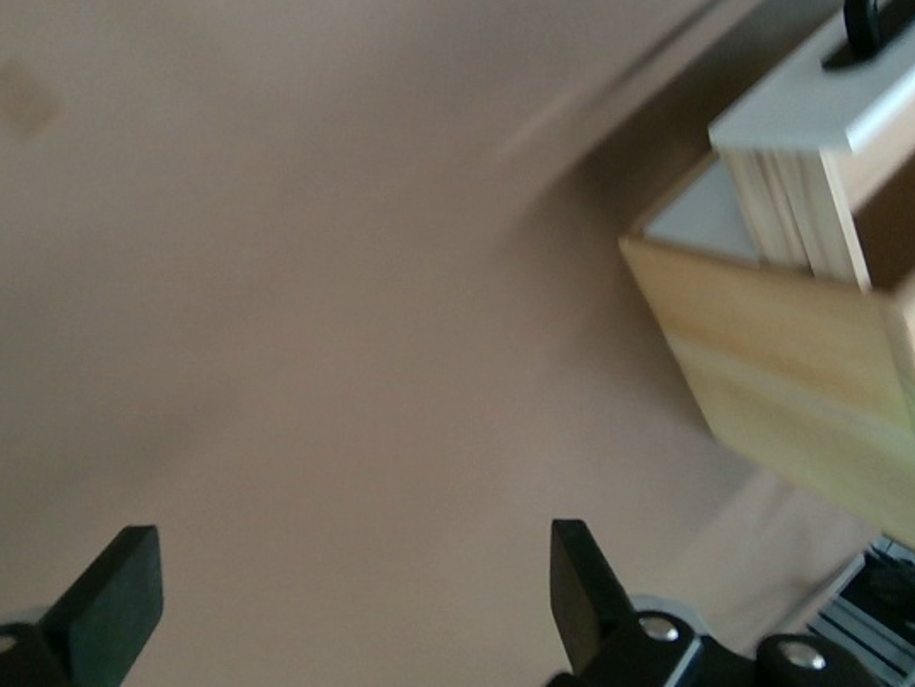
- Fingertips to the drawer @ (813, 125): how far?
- approx 29.1 centimeters
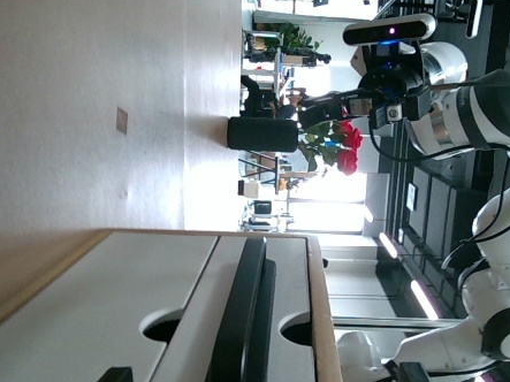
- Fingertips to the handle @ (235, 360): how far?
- approx 2.6 centimeters
